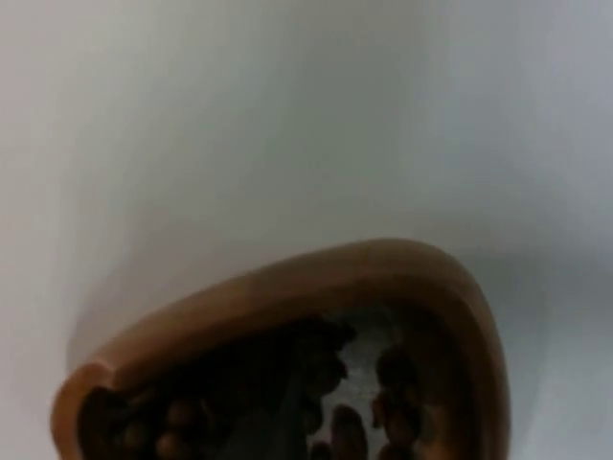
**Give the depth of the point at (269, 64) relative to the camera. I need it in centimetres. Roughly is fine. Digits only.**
13

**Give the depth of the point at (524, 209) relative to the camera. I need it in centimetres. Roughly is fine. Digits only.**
13

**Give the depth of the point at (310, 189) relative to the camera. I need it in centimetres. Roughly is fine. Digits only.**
13

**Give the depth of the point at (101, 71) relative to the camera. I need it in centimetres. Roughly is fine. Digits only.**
13

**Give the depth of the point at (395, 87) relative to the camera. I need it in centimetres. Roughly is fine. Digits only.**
13

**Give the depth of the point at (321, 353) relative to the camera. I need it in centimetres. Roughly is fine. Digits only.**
13

